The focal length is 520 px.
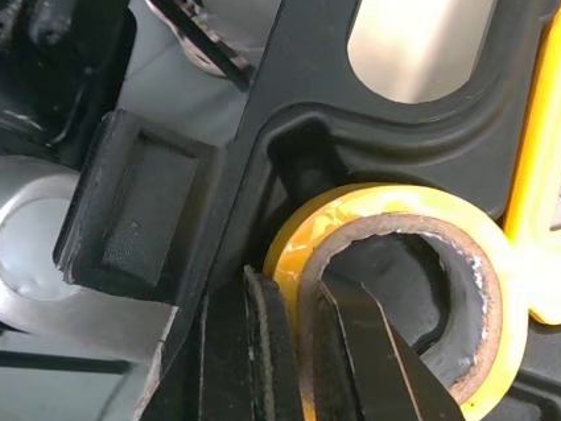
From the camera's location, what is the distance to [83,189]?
81 millimetres

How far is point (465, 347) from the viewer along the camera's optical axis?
99 millimetres

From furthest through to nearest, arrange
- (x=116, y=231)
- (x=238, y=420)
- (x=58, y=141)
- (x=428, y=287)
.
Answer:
(x=58, y=141), (x=428, y=287), (x=116, y=231), (x=238, y=420)

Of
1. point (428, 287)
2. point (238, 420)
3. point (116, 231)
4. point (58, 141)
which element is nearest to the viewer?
point (238, 420)

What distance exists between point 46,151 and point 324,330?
23.9 cm

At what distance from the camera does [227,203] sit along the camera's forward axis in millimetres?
94

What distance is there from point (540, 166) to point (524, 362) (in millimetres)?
40

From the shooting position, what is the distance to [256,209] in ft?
0.323

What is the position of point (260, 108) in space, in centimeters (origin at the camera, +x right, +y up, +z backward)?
(-0.4, 1.9, -9.9)

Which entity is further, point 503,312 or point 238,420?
point 503,312

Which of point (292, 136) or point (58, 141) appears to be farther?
point (58, 141)

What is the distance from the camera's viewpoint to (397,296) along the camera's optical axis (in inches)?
4.11

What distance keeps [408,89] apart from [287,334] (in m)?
0.072

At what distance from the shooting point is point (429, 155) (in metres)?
0.106

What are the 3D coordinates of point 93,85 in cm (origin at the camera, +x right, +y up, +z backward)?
(-10.0, 6.6, -27.3)

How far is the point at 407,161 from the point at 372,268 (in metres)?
0.022

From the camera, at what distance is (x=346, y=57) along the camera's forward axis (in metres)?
0.101

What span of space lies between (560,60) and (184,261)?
0.285 feet

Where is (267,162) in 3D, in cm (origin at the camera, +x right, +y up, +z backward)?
(-0.3, 0.9, -9.9)

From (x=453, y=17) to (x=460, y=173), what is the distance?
40 mm

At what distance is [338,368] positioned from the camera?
0.234 ft

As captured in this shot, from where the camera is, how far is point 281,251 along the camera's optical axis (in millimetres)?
93

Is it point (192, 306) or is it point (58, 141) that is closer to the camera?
point (192, 306)
